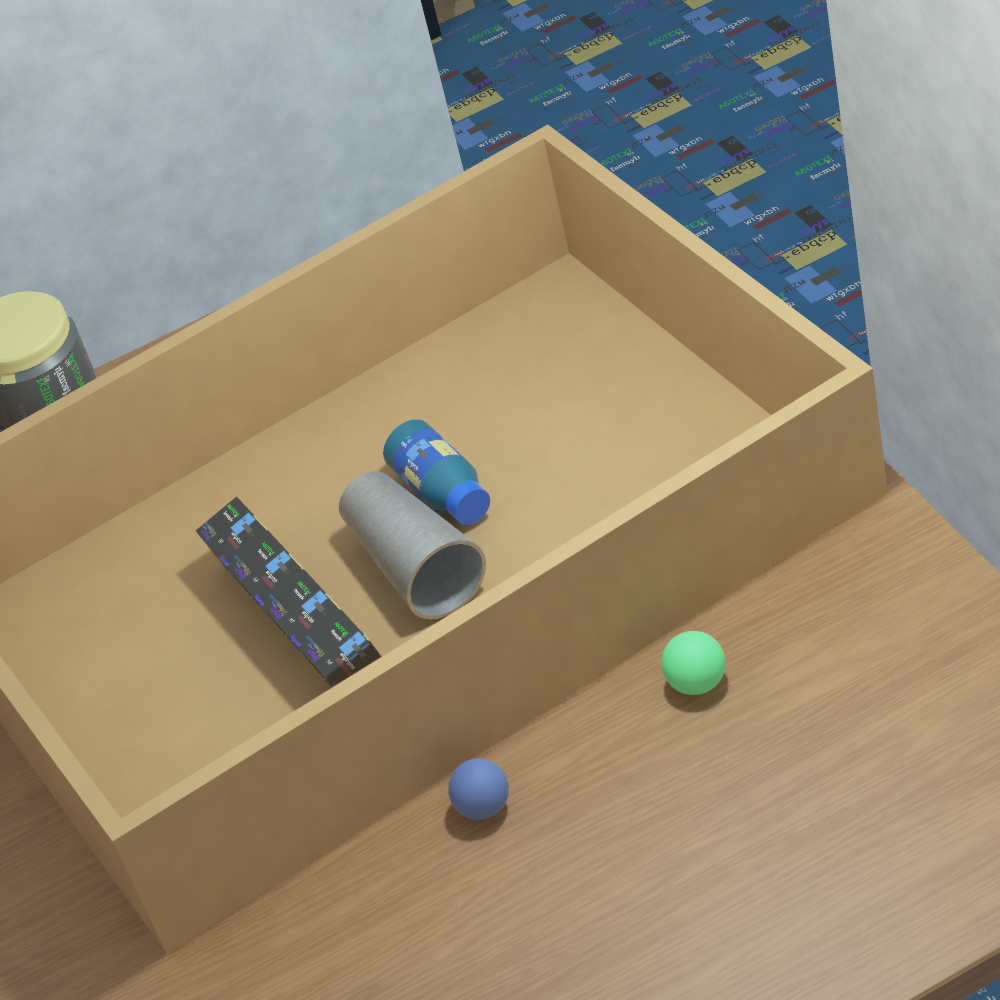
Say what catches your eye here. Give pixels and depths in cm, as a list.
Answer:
- box (287, 594): 179.3 cm
- cup (413, 545): 178.7 cm

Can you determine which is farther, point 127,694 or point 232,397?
point 232,397

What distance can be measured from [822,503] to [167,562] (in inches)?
19.33

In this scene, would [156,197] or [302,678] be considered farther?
[156,197]

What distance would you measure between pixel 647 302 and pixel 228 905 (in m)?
0.60

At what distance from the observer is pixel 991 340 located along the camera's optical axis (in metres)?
2.27

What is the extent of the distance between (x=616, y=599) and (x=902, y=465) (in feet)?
3.10

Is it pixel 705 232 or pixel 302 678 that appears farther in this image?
pixel 705 232

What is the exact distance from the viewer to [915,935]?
1559mm

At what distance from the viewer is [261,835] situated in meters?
1.65

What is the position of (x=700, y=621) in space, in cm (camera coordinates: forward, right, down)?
(177.4, 13.9, 8.4)

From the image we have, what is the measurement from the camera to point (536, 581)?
166.7 centimetres

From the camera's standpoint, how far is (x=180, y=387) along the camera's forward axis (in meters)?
1.93

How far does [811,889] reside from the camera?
1598 millimetres

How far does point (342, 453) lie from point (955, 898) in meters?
0.62

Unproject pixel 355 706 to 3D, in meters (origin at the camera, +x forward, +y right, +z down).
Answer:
(1.634, -0.092, 0.132)

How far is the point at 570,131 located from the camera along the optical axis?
127.53 inches

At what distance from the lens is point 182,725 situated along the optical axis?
179.4cm
